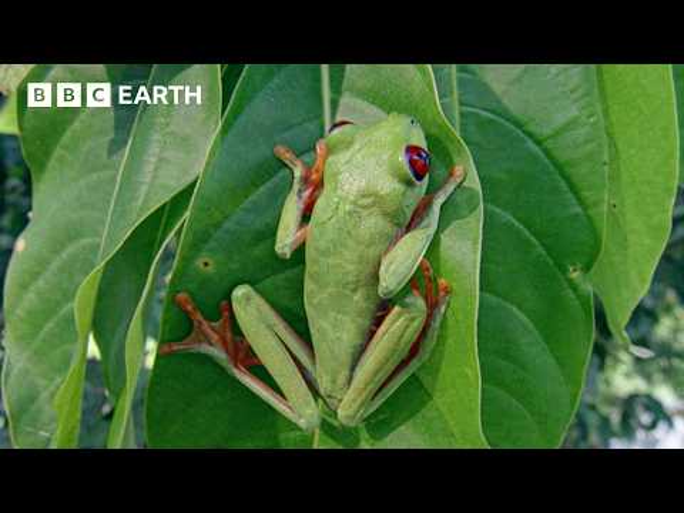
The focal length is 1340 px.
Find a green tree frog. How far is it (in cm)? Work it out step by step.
Position in the image: (342, 277)
Endpoints: (282, 413), (411, 117)
Apparent size = sqrt((411 - 282)^2 + (413 - 117)^2) = 323 px
Actual size ≈ 6.4 cm
Depth = focal length * actual size / apparent size = 1340 * 6.4 / 323 = 26.6 cm
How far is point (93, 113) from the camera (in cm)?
27.9
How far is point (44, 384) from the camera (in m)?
0.28
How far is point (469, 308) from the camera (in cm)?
23.5
